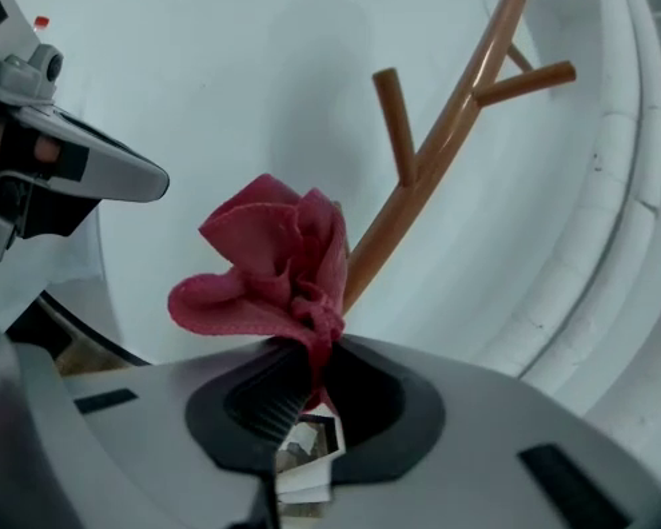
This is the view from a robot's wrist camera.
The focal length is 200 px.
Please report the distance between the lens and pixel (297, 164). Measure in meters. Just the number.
0.335
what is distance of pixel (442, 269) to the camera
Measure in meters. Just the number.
0.485
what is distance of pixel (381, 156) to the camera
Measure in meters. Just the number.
0.346
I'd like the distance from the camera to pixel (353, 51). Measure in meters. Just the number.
0.244
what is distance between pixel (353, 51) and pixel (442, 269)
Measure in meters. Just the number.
0.522
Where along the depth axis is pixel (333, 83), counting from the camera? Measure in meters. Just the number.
0.272
